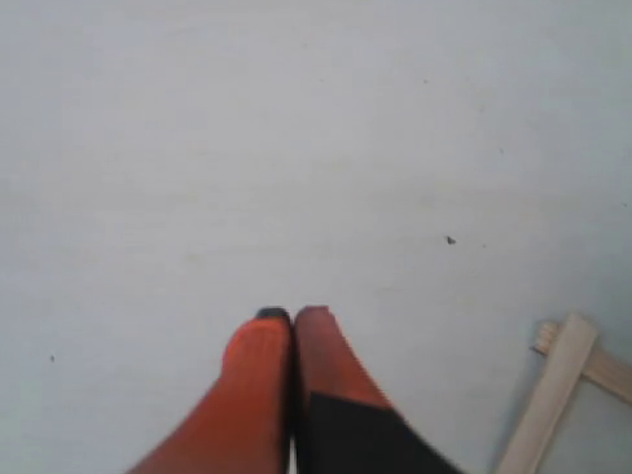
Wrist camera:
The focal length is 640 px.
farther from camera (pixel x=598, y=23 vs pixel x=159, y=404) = pixel x=598, y=23
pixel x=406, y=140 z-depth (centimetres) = 39
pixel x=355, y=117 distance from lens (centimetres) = 39
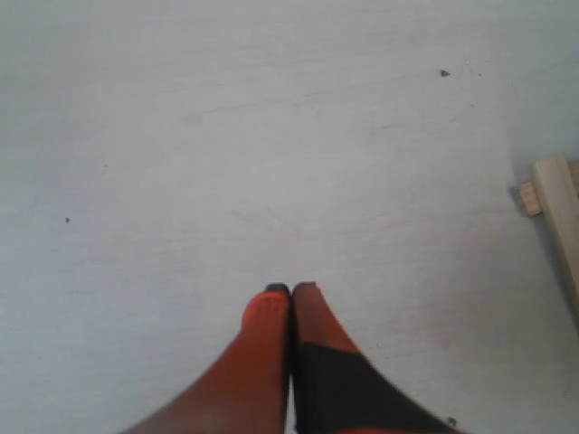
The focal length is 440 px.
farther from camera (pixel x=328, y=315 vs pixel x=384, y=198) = pixel x=384, y=198
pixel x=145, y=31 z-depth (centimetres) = 25
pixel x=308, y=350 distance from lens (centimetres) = 8
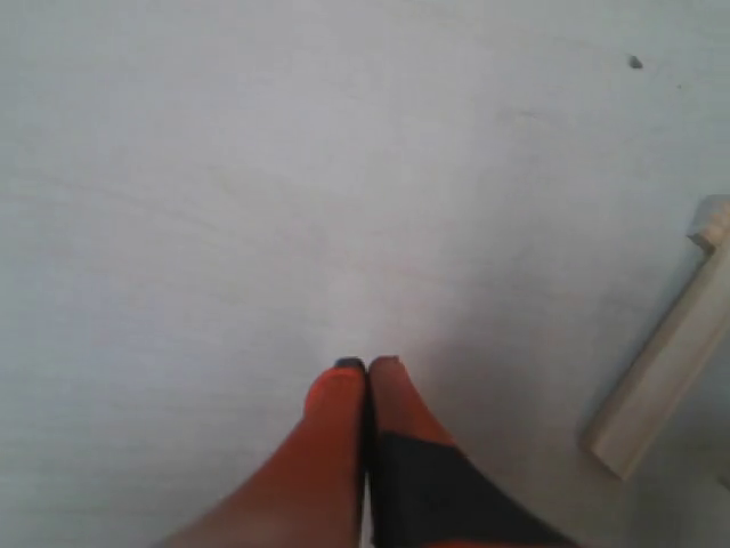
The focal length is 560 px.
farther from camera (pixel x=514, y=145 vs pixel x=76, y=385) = pixel x=514, y=145
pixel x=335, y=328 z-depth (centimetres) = 16
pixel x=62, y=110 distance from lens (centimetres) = 14
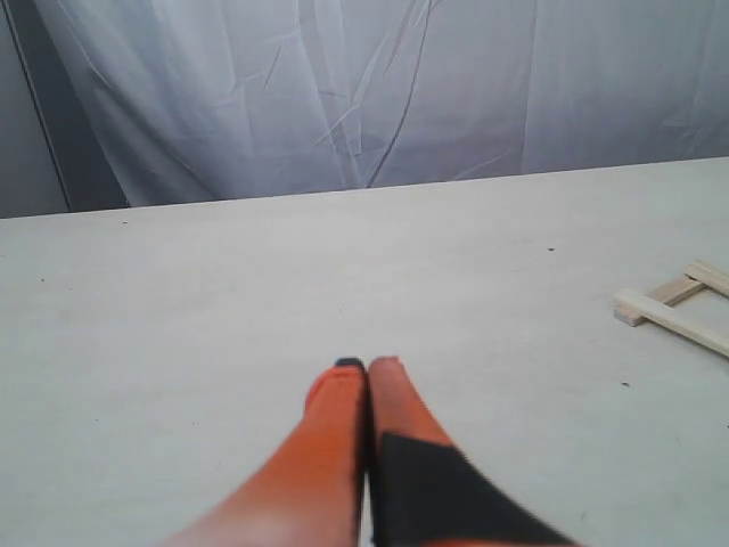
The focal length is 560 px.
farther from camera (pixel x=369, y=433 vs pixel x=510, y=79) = pixel x=510, y=79
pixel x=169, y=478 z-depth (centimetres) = 33
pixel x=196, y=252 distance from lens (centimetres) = 57
